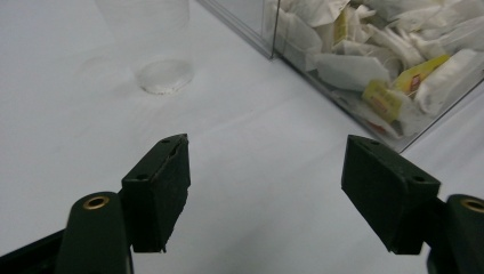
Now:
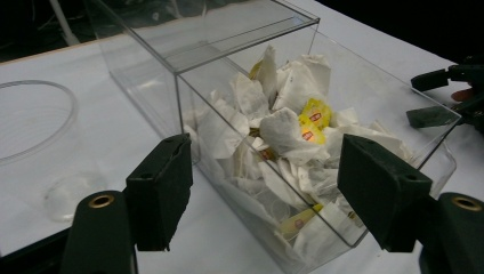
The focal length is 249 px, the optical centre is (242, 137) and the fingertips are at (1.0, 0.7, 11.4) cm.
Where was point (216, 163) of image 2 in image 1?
[313, 34]
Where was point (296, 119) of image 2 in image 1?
out of view
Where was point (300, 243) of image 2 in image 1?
[423, 95]
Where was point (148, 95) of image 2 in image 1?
out of view
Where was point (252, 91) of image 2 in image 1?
out of view
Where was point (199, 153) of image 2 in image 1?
[286, 37]
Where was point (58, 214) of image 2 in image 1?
[151, 88]
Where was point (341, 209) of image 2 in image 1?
[480, 52]
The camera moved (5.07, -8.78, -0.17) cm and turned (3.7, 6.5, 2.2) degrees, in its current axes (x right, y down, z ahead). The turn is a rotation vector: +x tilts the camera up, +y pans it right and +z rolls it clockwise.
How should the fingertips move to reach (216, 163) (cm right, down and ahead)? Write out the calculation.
In image 1: (313, 34)
Lens distortion: small
Corrected for the turn = (313, 34) rotated by (-3.7, -6.5, -2.2) degrees = (279, 53)
Disparity in y = 53 - 163 = -110 px
Pixels from centre = 53 - 137 = -84 px
Depth = (focal length * move down - pixels from centre * move ahead) / disparity = (249 * (-8.78) - (-84) * (-0.17)) / (-110) = (-2186.22 - 14.28) / (-110) = -2200.5 / (-110) = 20.0 cm
Right of the camera = (x - centre x) * depth / focal length = (216 - 242) * 20.0 / 249 = -2.1 cm
Down from the camera = (y - centre y) * depth / focal length = (163 - 137) * 20.0 / 249 = 2.1 cm
From the fingertips = (right, down, depth) - fingertips = (-2.1, 2.1, 20.0) - (1.0, 0.7, 11.4) = (-3.1, 1.4, 8.6) cm
If I closed now, would that point be between the fingertips? no
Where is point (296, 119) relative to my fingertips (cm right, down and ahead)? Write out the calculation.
In image 1: out of view, so can't triangulate
Depth by eye ~ 19.7 cm
Right of the camera = (x - centre x) * depth / focal length = (296 - 242) * 19.7 / 249 = 4.3 cm
Down from the camera = (y - centre y) * depth / focal length = (119 - 137) * 19.7 / 249 = -1.4 cm
From the fingertips = (right, down, depth) - fingertips = (4.3, -1.4, 19.7) - (1.0, 0.7, 11.4) = (3.3, -2.1, 8.3) cm
If I closed now, would that point be between the fingertips? no
